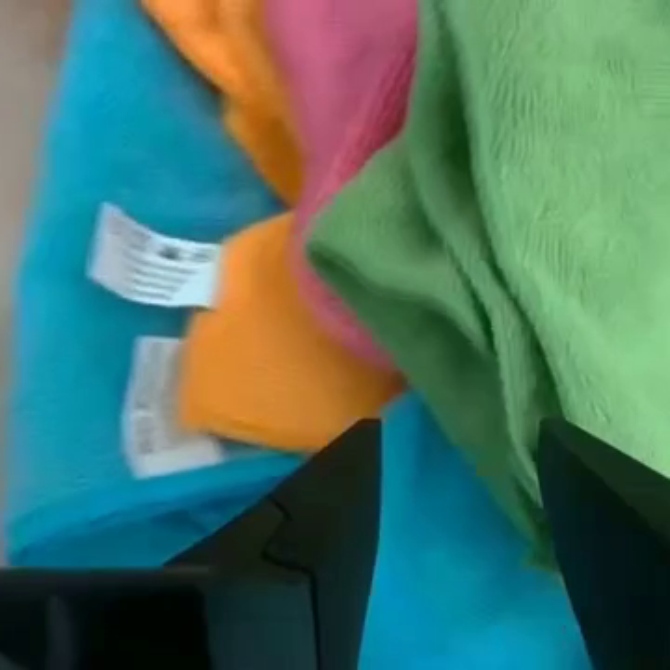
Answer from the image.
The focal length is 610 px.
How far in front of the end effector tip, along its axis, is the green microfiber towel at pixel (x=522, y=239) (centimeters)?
3.5 centimeters
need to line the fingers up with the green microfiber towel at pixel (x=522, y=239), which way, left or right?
right
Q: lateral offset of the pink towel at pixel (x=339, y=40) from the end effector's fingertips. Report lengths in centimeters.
left 2.9 centimeters
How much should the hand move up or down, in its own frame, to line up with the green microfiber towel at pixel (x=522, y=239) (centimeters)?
up 3.0 centimeters
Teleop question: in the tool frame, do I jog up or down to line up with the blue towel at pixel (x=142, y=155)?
up
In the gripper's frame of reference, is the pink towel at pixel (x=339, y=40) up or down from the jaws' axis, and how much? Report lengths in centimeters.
up 7.4 centimeters
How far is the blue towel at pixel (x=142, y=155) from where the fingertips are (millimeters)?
120 millimeters
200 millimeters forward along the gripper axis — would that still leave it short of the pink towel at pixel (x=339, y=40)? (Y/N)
N
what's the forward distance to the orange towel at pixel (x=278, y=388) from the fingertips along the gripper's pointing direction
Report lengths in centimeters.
4.7 centimeters
